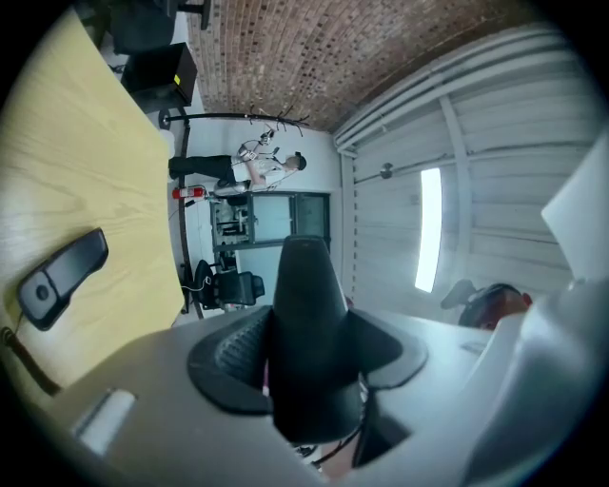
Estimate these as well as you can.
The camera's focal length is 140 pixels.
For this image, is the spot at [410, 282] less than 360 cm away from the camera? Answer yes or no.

Yes

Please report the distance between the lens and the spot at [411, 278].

The depth is 161 cm.

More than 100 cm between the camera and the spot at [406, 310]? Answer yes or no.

Yes

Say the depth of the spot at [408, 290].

I'd say 164 cm.

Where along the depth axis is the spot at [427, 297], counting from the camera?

Depth: 138 cm.

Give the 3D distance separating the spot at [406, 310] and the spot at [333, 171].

Somewhere around 257 cm.

